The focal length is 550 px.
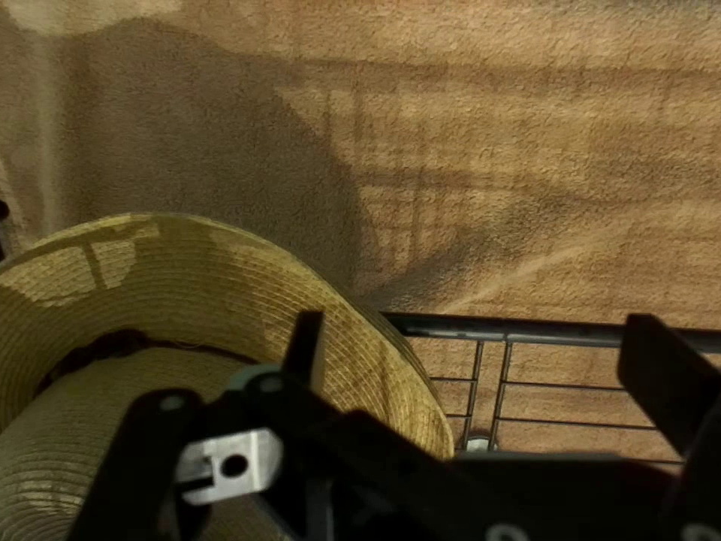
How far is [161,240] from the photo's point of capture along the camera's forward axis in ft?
0.97

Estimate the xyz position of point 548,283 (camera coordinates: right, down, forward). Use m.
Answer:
(0.157, 0.011, 0.458)

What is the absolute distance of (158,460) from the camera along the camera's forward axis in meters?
0.09

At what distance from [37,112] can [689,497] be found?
470mm

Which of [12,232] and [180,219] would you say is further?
[12,232]

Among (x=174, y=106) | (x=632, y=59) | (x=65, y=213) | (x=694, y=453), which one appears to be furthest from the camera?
(x=65, y=213)

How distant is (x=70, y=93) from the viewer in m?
0.41

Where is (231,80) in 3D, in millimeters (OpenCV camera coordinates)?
(-92, -136, 397)

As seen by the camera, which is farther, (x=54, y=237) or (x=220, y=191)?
(x=220, y=191)

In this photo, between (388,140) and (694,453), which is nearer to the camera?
(694,453)

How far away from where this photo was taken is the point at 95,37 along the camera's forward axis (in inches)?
15.31

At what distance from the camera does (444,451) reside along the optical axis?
34.2 centimetres

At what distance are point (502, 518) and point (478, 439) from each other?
493 mm

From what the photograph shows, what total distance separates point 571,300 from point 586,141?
0.14 metres

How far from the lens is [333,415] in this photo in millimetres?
99

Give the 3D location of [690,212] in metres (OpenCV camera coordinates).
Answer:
(0.252, -0.045, 0.419)

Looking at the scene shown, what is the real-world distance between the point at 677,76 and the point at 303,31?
0.26 metres

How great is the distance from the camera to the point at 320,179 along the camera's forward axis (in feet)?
1.40

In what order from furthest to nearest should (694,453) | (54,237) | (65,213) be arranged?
(65,213) > (54,237) > (694,453)

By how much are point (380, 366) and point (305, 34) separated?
0.758 ft

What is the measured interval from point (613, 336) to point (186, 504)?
0.910 feet

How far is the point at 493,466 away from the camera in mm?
94

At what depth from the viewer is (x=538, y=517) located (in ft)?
0.27
